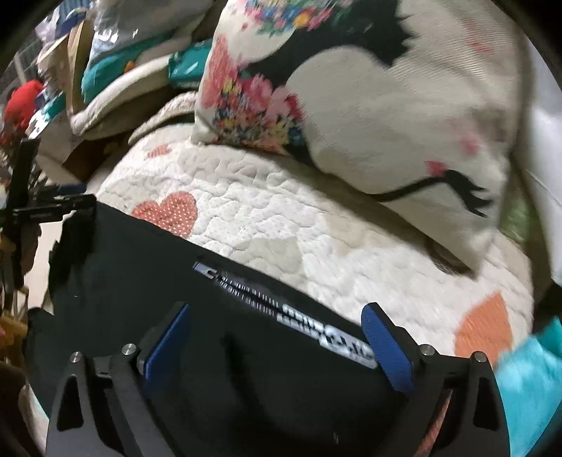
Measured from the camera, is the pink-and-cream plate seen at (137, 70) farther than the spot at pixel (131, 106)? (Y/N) I can't see the pink-and-cream plate here.
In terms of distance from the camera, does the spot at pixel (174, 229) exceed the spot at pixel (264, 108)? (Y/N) Y
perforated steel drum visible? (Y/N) N
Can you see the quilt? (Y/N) Y
